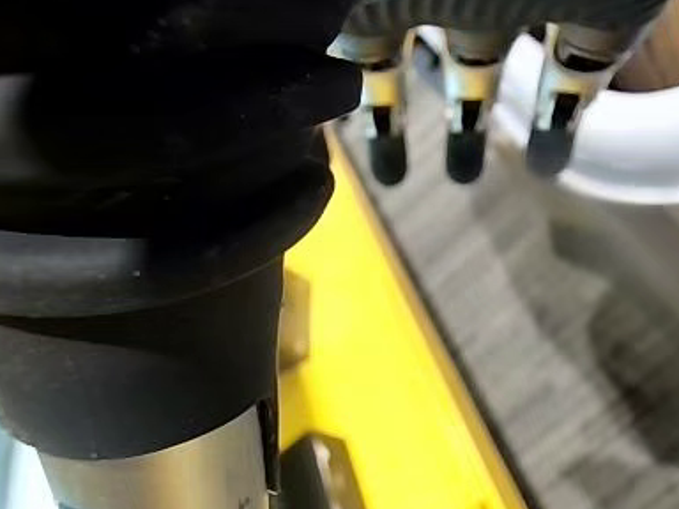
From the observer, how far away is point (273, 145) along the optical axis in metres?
0.058

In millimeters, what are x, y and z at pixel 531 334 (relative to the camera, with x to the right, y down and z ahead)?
(252, 105, 675)

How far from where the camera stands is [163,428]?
0.065 meters

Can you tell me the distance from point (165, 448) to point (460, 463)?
452 millimetres

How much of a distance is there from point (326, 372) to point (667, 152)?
490mm

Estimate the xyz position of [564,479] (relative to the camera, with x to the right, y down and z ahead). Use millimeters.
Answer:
(255, 253, 583)

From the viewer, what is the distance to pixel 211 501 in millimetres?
72

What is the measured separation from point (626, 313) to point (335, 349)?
34.8cm

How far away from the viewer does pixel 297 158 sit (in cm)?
6.3

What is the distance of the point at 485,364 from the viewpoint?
0.701 metres

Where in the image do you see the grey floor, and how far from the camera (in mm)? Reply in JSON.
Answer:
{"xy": [639, 409], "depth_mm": 560}

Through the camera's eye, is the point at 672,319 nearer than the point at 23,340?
No

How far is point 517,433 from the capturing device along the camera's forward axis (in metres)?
0.636

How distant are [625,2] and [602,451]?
0.600m

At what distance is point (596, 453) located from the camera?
571mm

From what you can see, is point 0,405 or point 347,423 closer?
point 0,405

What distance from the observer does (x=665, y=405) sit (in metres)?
0.543

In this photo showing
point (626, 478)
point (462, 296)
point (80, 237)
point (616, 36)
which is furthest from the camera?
point (462, 296)
